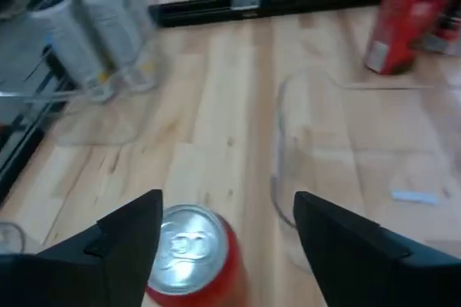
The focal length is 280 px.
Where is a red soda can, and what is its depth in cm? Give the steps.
Location: (408, 16)
Opposite edges: (377, 17), (419, 40)
Size in pixels = √((419 - 377)² + (40 - 17)²) = 48 px
Real size ≈ 5.6 cm
Depth = focal length · real size / size in pixels = 280 · 5.6 / 48 = 32.7 cm
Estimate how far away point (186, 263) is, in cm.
15.7
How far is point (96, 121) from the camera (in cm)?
44.1
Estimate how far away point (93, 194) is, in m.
0.35
